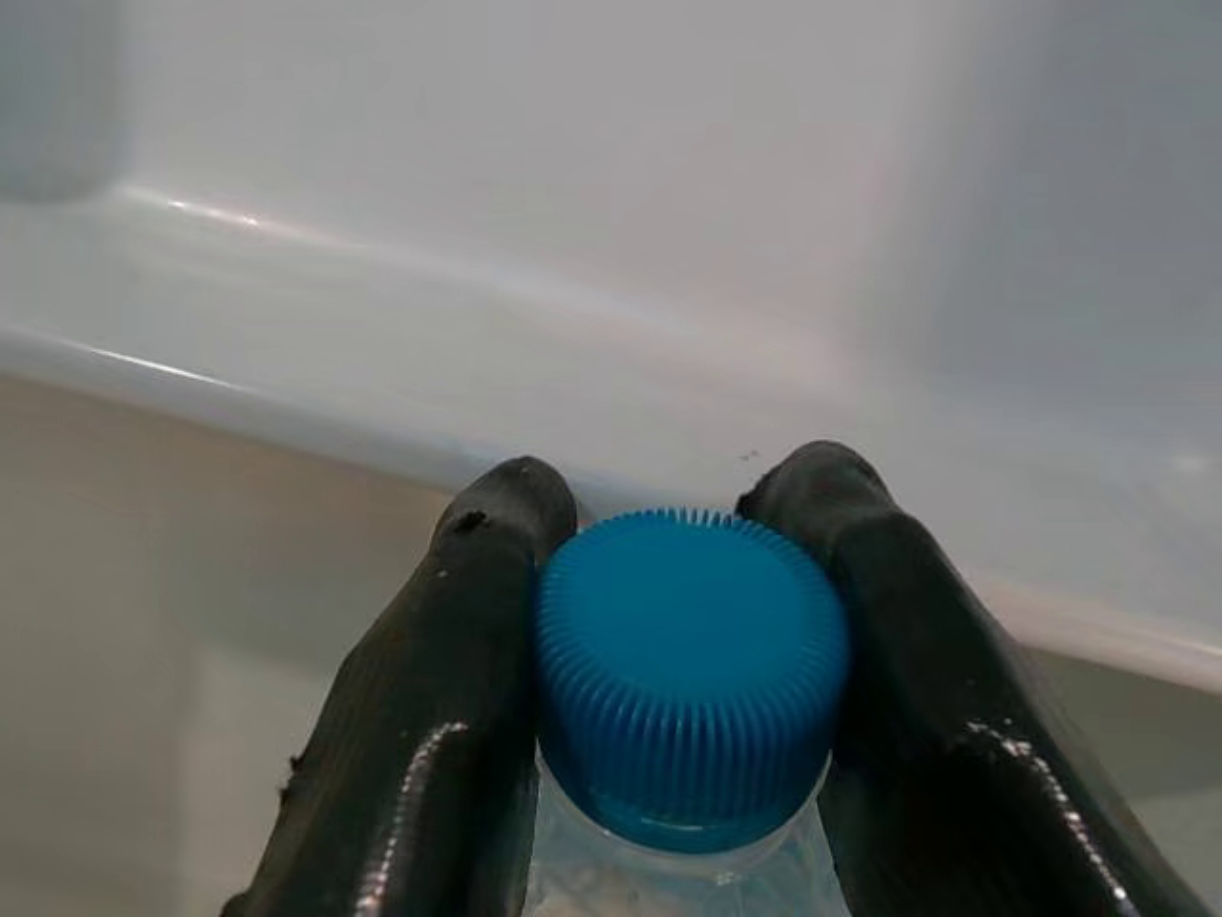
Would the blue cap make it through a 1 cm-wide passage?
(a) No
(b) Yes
(a)
